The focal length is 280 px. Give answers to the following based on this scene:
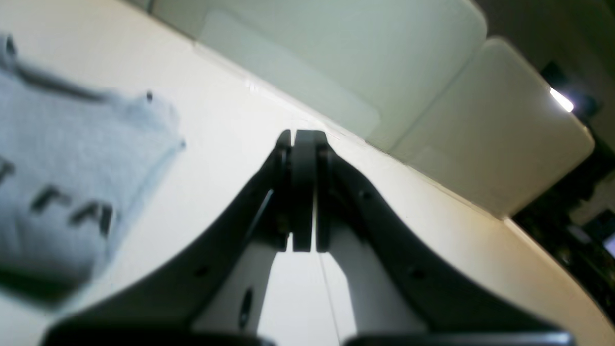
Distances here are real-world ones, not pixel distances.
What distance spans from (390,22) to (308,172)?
637mm

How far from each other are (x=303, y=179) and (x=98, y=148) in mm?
248

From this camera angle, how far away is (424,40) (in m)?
0.64

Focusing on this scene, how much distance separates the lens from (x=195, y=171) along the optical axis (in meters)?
0.30

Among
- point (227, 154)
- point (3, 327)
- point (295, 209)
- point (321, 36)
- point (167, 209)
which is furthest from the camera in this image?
point (321, 36)

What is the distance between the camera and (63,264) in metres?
0.17

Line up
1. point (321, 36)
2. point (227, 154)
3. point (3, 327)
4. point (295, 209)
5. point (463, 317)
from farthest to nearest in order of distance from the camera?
1. point (321, 36)
2. point (227, 154)
3. point (3, 327)
4. point (295, 209)
5. point (463, 317)

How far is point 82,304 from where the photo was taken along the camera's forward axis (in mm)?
157

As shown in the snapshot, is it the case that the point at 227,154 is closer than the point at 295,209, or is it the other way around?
the point at 295,209

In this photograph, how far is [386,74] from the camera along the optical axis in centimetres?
67.1

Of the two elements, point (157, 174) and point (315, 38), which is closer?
point (157, 174)

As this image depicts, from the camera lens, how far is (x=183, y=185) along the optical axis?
27.8 cm

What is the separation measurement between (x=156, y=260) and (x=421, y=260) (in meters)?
0.20

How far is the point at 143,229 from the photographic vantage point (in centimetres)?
21.4

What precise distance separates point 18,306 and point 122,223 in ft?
0.24

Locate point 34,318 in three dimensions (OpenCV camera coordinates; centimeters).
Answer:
(-14.0, 7.5, 14.1)

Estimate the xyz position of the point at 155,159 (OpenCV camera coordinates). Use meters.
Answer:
(-0.153, -0.013, 0.282)

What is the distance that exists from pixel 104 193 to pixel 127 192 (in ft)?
0.05

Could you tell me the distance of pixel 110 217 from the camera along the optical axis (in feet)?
0.67

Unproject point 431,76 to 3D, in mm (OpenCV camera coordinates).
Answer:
(302, -236, 682)

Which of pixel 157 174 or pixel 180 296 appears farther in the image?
pixel 157 174

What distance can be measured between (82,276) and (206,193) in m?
0.13

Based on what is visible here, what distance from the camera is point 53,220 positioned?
18.2 centimetres
